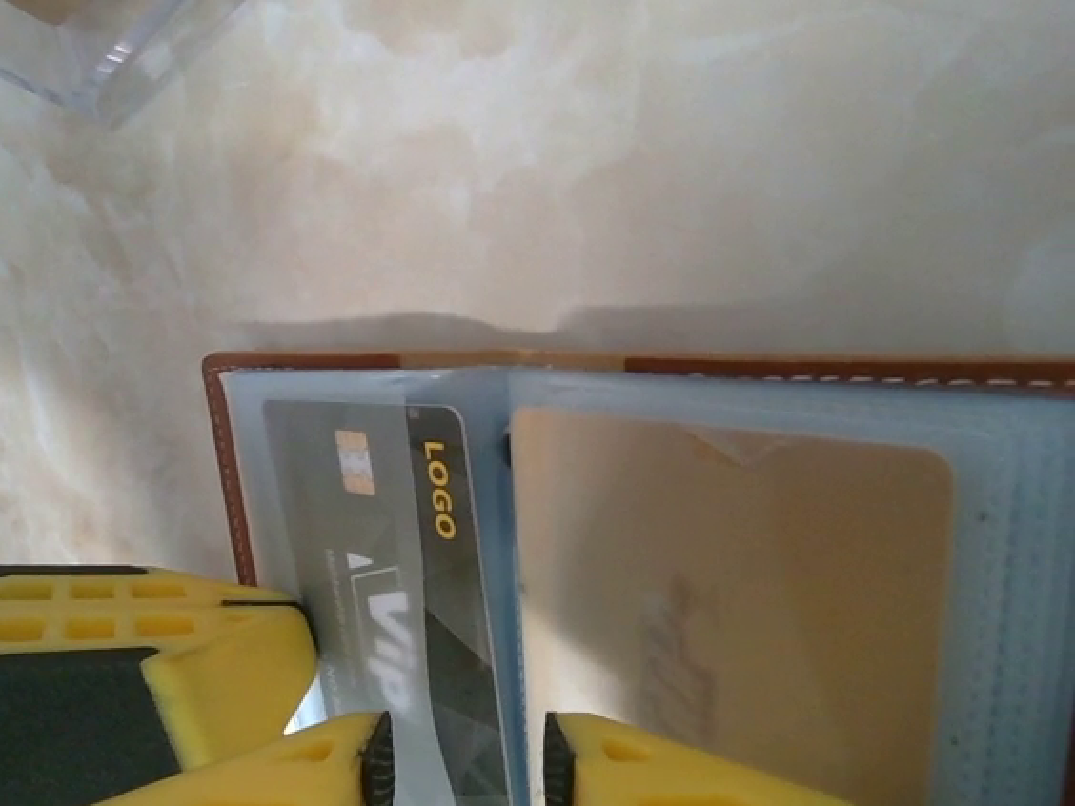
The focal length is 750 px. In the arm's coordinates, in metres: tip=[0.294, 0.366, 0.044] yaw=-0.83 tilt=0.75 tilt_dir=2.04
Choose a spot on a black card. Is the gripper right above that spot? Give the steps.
Black card: pixel (410, 593)
Where the gripper would land: (559, 685)
Error right in the image ≈ -0.029 m
Error up in the image ≈ 0.006 m
Image right, in the arm's axes = (cos(yaw), sin(yaw)) = (cos(-0.83), sin(-0.83)) = (0.675, -0.738)
Image up, in the arm's axes = (-sin(yaw), cos(yaw)) = (0.738, 0.675)
Move = error right * image right + error up * image up = -0.029 * (0.675, -0.738) + 0.006 * (0.738, 0.675) = (-0.015, 0.025) m
Goal = tip + move = (0.294, 0.366) + (-0.015, 0.025) = (0.279, 0.391) m
Distance to move = sqrt((-0.015)^2 + 0.025^2) = 0.029 m
Lined up (within 0.02 m)? 0.029 >= 0.02, so no
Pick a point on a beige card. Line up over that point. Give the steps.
Beige card: pixel (732, 593)
Where the gripper would land: (559, 685)
Error right in the image ≈ 0.024 m
Error up in the image ≈ 0.022 m
Image right, in the arm's axes = (cos(yaw), sin(yaw)) = (cos(-0.83), sin(-0.83)) = (0.675, -0.738)
Image up, in the arm's axes = (-sin(yaw), cos(yaw)) = (0.738, 0.675)
Move = error right * image right + error up * image up = 0.024 * (0.675, -0.738) + 0.022 * (0.738, 0.675) = (0.032, -0.003) m
Goal = tip + move = (0.294, 0.366) + (0.032, -0.003) = (0.326, 0.363) m
Distance to move = sqrt(0.032^2 + (-0.003)^2) = 0.032 m
Already lined up (within 0.02 m)? 0.032 >= 0.02, so no
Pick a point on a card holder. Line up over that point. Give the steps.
Card holder: pixel (809, 368)
Where the gripper would land: (559, 685)
Error right in the image ≈ 0.026 m
Error up in the image ≈ 0.046 m
Image right, in the arm's axes = (cos(yaw), sin(yaw)) = (cos(-0.83), sin(-0.83)) = (0.675, -0.738)
Image up, in the arm's axes = (-sin(yaw), cos(yaw)) = (0.738, 0.675)
Move = error right * image right + error up * image up = 0.026 * (0.675, -0.738) + 0.046 * (0.738, 0.675) = (0.051, 0.012) m
Goal = tip + move = (0.294, 0.366) + (0.051, 0.012) = (0.345, 0.378) m
Distance to move = sqrt(0.051^2 + 0.012^2) = 0.052 m
Already lined up (within 0.02 m)? 0.052 >= 0.02, so no
